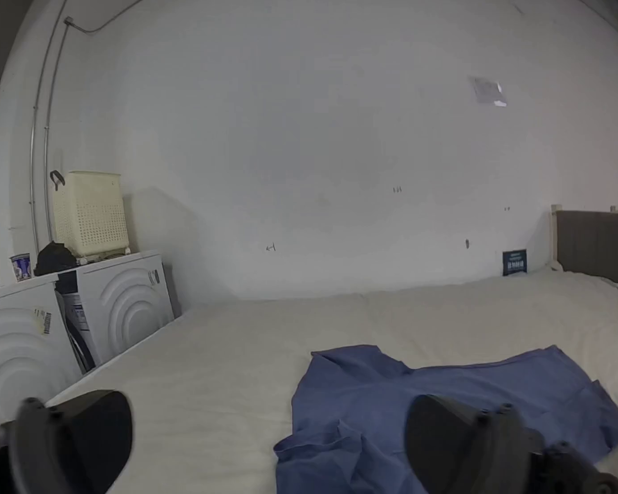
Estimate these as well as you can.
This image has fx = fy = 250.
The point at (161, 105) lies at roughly 49.4 in from the camera.
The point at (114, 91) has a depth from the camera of 50.8 in.
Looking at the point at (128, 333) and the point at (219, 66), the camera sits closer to the point at (128, 333).
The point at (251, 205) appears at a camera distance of 49.3 in.
